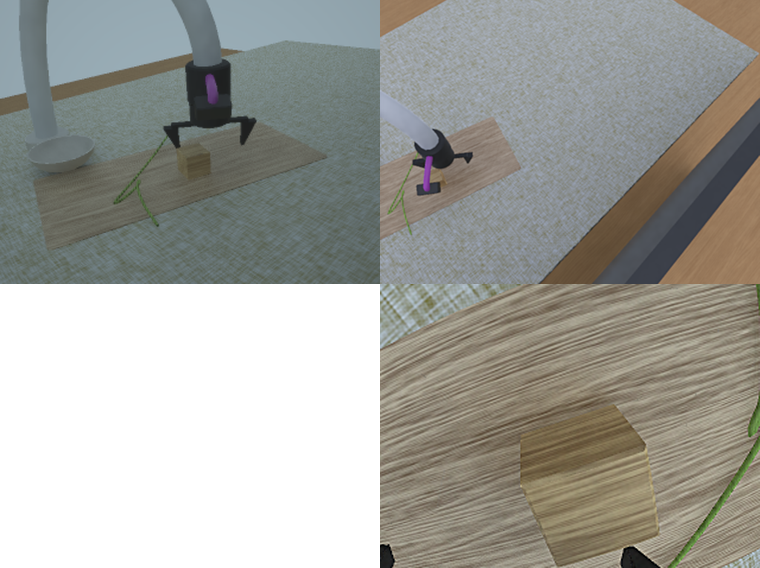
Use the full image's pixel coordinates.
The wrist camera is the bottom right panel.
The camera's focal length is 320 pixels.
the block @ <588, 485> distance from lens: 102 millimetres
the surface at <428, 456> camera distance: 136 millimetres
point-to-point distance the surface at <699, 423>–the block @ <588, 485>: 78 millimetres
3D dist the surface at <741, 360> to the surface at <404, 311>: 155 millimetres
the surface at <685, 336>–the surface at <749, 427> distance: 63 millimetres
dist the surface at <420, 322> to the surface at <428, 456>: 61 millimetres
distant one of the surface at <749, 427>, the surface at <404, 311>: the surface at <749, 427>
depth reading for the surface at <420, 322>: 114 millimetres
